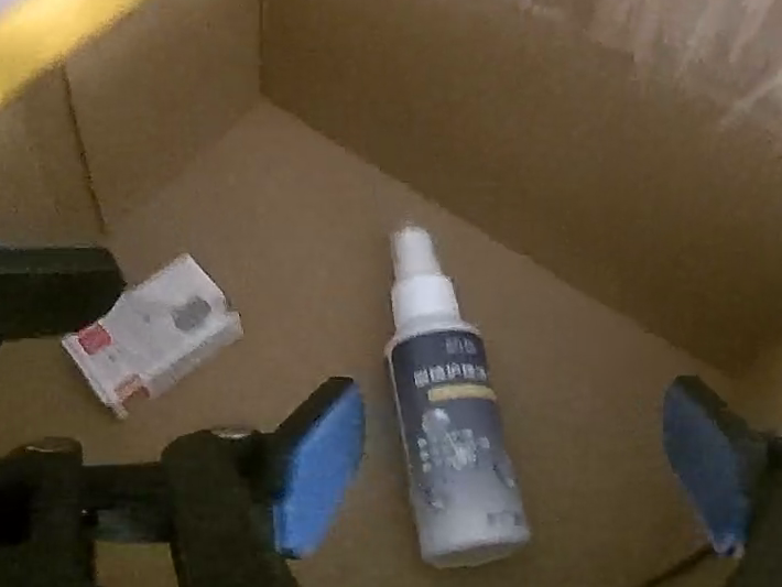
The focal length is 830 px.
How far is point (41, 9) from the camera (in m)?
0.199
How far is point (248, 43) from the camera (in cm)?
31.2
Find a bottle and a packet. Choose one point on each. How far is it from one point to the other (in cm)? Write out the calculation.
Bottle: pixel (448, 412), depth ≈ 24.1 cm
Packet: pixel (151, 337), depth ≈ 25.2 cm
Offset in the image plane ≈ 10.2 cm
Depth offset = 25.2 − 24.1 = 1.1 cm
Distance = √(offset in the image plane² + depth offset²) = √(10.2² + 1.1²) = 10.3 cm
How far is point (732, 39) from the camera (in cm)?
22.2
